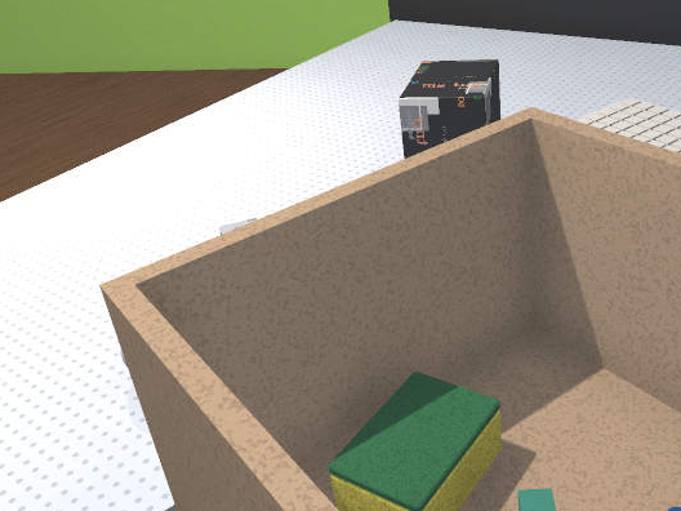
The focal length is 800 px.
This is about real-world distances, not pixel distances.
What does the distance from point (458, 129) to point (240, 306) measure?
0.266 meters

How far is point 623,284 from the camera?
50.1 centimetres

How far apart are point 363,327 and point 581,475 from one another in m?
0.156

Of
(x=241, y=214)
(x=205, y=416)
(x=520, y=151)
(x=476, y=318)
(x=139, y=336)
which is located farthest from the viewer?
(x=241, y=214)

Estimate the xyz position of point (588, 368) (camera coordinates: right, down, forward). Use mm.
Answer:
(172, 78, 550)

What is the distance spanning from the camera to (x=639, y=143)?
1.510ft

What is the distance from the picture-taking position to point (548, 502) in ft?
1.426

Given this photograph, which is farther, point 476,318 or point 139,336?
point 476,318

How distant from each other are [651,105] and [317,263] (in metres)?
0.587

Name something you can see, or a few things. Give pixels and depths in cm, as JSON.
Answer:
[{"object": "sponge", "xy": [417, 461], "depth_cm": 44.4}]

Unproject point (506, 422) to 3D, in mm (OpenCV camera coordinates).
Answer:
(107, 108, 517)

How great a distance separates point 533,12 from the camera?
1.222 metres

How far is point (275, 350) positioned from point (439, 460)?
112 millimetres

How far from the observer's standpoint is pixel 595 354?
551 mm

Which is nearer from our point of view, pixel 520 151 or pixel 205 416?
pixel 205 416

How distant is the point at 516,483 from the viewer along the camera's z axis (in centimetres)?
47.3

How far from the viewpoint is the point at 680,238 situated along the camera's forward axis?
44.8 centimetres

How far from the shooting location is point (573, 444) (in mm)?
493
